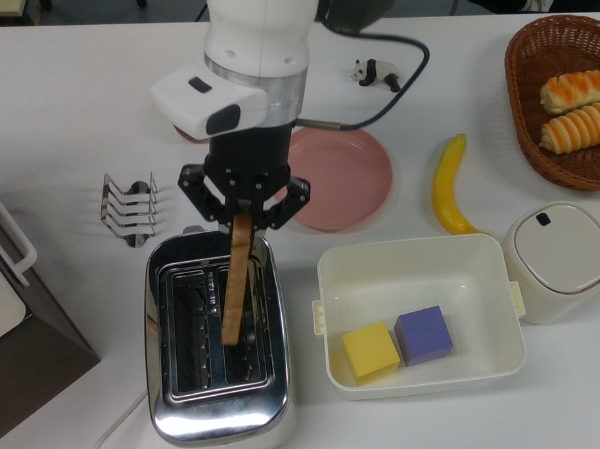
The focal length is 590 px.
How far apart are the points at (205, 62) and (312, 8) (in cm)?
10.1
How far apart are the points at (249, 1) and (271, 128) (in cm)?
12.2
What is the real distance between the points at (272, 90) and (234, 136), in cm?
5.9
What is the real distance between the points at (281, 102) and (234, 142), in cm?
5.9
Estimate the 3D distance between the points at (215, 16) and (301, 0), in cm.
6.7
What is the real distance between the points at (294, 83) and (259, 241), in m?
0.21
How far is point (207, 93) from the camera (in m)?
0.46
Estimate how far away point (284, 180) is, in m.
0.57
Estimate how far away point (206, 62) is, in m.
0.48
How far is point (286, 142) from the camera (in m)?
0.54
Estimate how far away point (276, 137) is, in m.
0.52
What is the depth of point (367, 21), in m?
0.54
